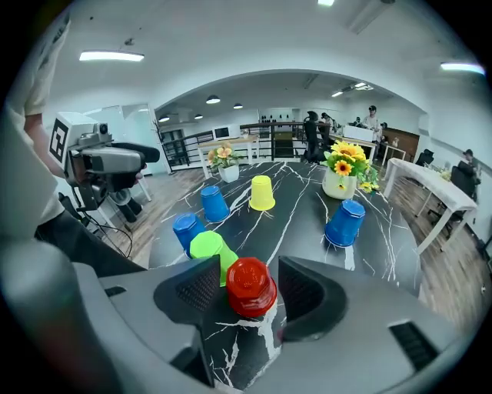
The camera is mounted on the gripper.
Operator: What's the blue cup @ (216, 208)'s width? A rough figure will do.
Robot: 2 in or so.
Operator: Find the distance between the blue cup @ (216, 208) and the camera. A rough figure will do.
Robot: Its depth is about 11 in.
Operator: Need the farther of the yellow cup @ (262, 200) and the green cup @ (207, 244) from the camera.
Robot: Looks like the yellow cup.
